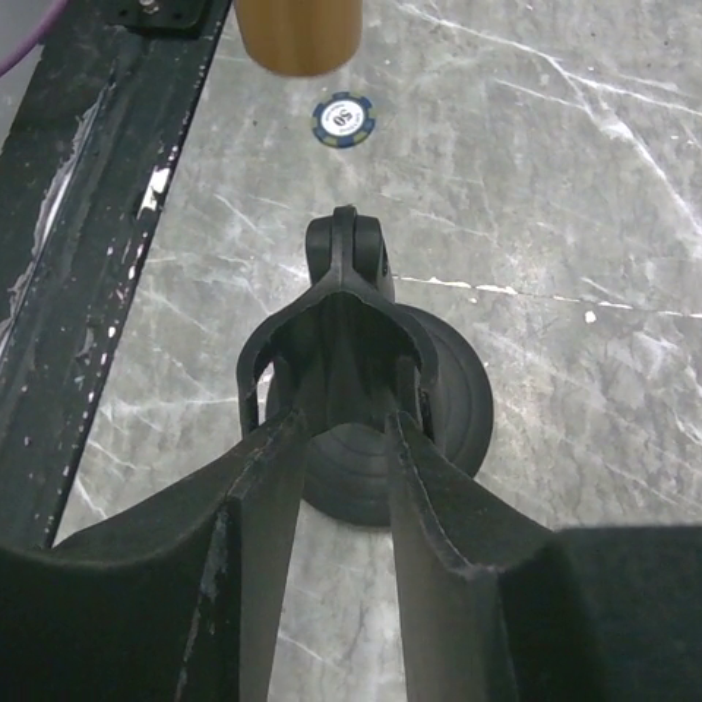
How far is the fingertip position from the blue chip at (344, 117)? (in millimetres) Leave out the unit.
292
